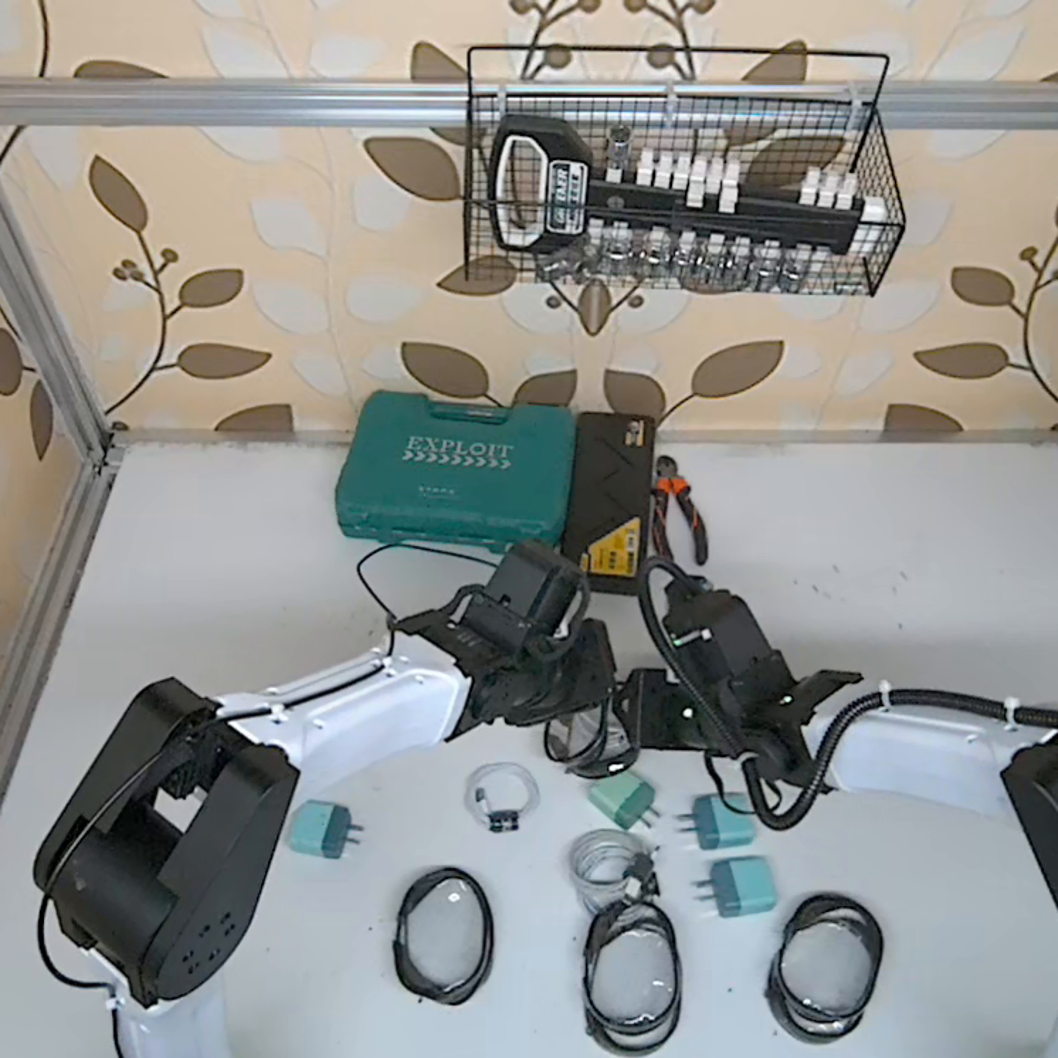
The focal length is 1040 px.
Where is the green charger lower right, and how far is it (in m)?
(742, 887), 0.875 m
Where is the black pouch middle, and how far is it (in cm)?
(634, 942), 86.2 cm
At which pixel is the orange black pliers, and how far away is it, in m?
(668, 484), 1.173 m
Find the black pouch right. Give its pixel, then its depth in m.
(817, 982), 0.834 m
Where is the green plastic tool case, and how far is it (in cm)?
(414, 464), 114.2 cm
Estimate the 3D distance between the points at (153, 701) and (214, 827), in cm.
7.4
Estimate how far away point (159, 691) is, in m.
0.518
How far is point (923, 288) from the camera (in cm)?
110.5
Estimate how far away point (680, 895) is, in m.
0.887
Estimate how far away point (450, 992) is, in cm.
81.2
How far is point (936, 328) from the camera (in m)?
1.131
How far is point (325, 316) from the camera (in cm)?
113.5
